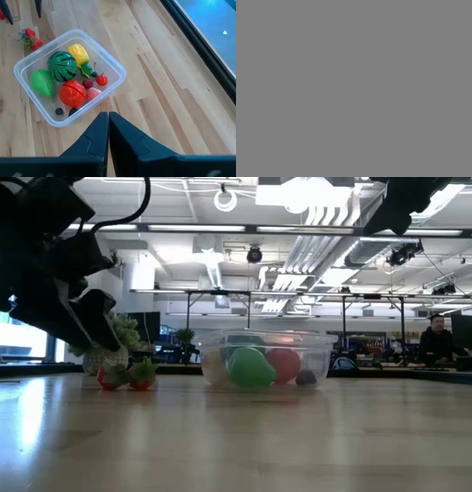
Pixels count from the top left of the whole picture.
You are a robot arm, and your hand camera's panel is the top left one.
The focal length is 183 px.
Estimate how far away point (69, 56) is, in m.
0.372
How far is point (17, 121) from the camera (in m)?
0.373
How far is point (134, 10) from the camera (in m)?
0.508
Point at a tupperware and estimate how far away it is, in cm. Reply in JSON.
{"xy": [69, 77], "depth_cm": 36.9}
